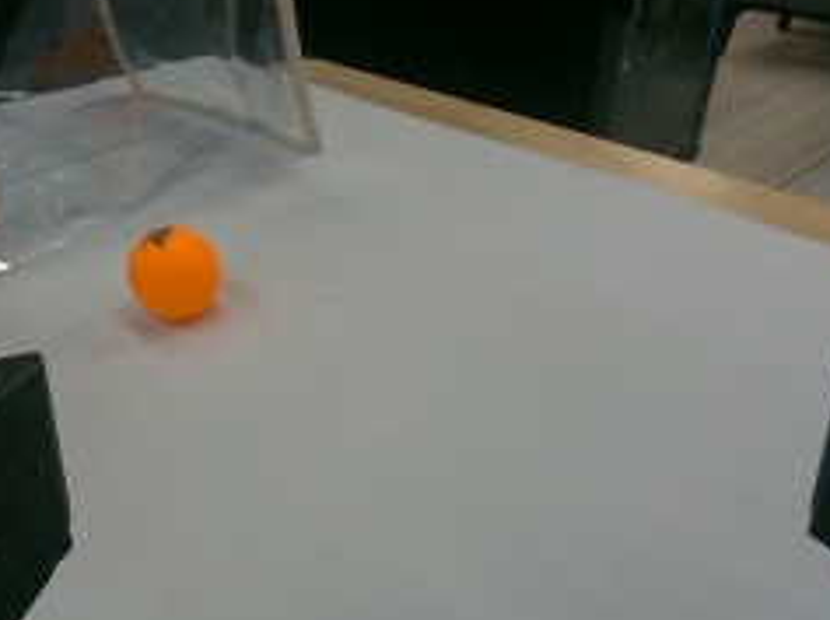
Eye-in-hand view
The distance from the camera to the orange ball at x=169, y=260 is 12.5 inches.
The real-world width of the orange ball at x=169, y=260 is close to 1.5 inches.
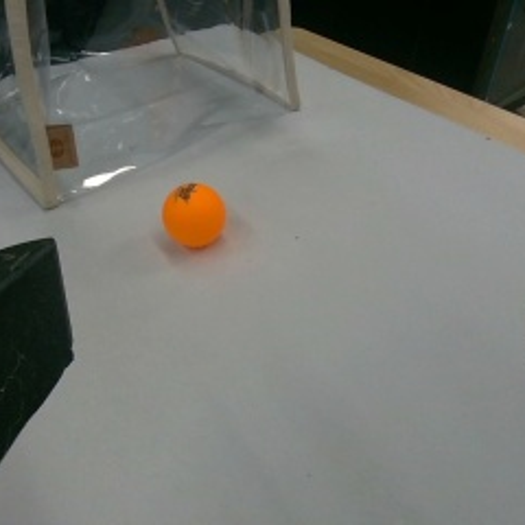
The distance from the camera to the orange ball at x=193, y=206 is 11.2 inches.
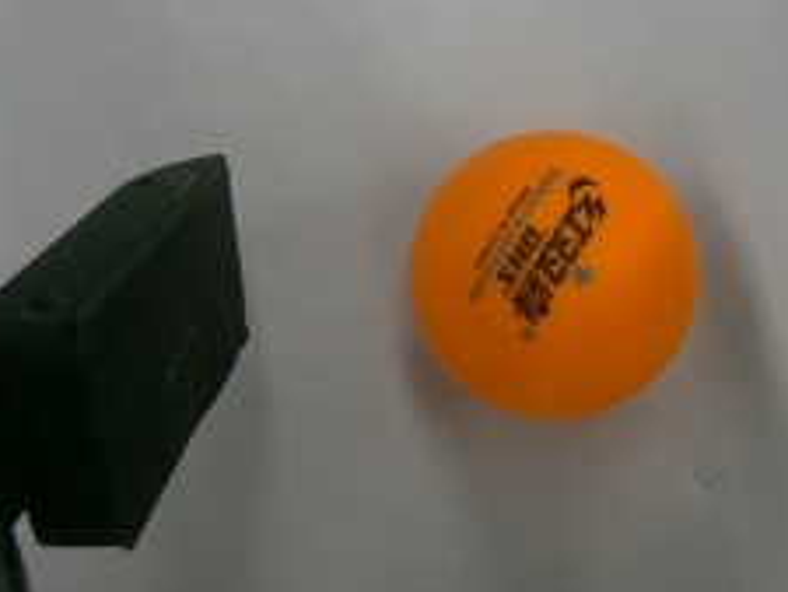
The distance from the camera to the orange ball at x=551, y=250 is 3.5 inches.
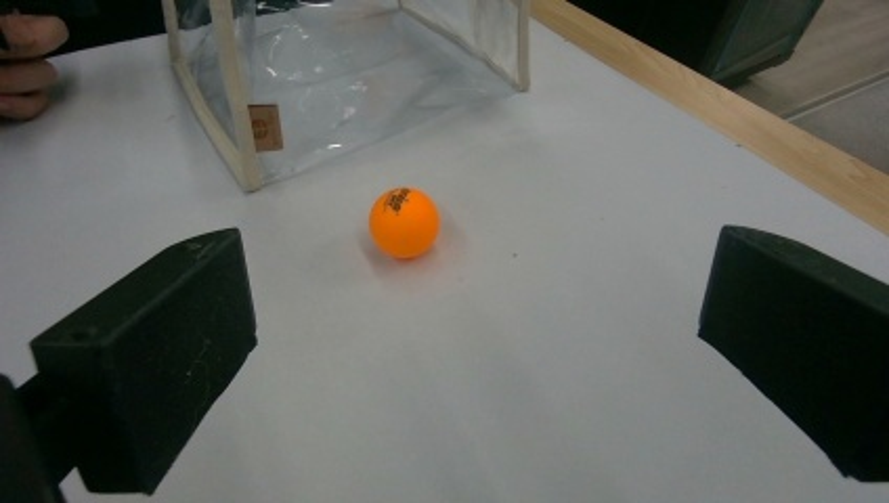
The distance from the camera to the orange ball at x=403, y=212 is 9.6 inches.
